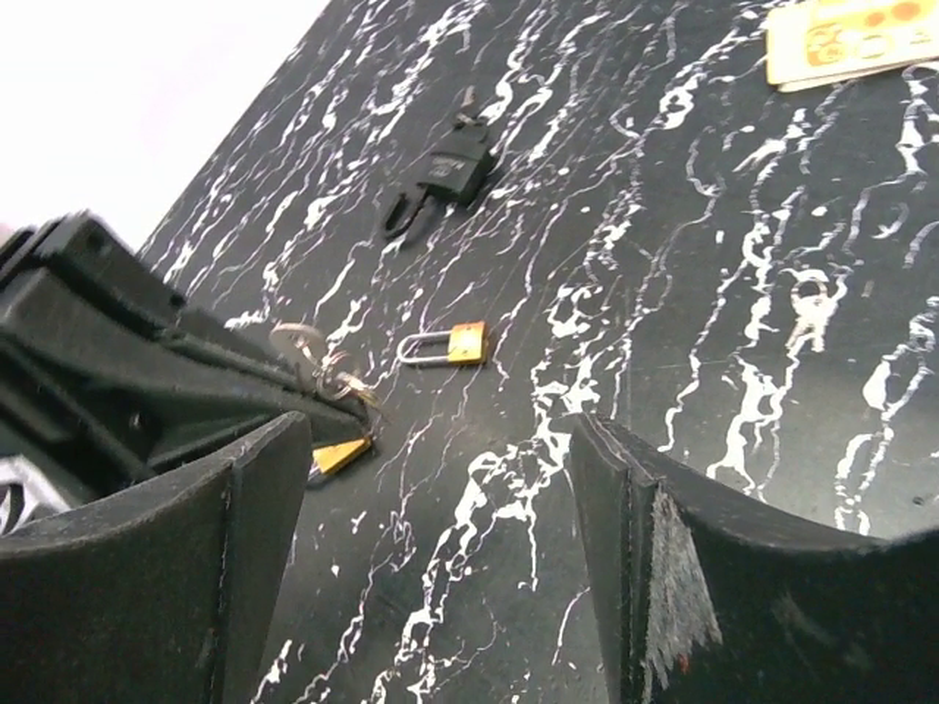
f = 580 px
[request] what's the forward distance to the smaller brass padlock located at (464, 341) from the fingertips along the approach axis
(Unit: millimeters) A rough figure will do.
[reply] About 190 millimeters
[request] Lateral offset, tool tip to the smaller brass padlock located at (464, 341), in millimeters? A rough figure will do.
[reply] 7 millimeters to the right
